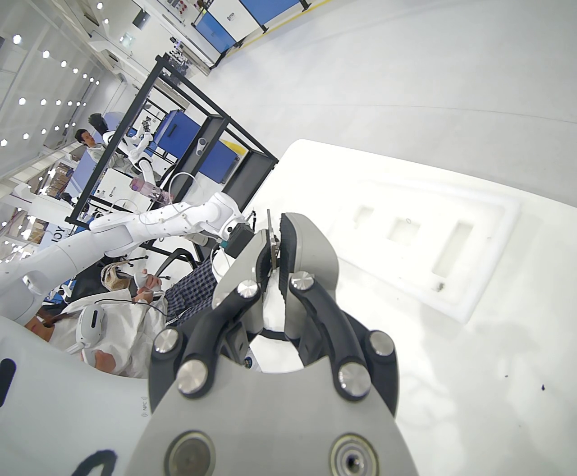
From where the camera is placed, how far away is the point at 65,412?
275 millimetres

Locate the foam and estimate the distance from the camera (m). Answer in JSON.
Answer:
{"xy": [481, 255], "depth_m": 0.311}

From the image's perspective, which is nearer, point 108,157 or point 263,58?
point 108,157

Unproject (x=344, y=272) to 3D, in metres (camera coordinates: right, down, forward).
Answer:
(0.142, 0.101, 0.481)

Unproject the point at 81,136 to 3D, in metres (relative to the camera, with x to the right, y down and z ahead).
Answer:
(-2.556, -1.152, 2.600)

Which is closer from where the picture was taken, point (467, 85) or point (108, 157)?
point (108, 157)

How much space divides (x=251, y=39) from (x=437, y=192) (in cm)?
539.0

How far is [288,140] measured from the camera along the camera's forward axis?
6.380 ft

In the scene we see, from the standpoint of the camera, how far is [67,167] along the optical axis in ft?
14.771

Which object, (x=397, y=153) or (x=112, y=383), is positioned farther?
(x=397, y=153)

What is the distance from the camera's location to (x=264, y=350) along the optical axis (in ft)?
1.748

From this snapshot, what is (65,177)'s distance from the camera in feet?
14.641

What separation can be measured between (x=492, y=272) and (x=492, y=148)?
933 millimetres

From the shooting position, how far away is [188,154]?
1261mm

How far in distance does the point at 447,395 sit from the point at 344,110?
1.749 meters

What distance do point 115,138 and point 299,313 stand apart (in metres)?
1.148

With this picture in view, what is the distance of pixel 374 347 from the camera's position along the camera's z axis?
6.7 cm

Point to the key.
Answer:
(269, 218)

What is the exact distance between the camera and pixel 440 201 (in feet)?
1.255
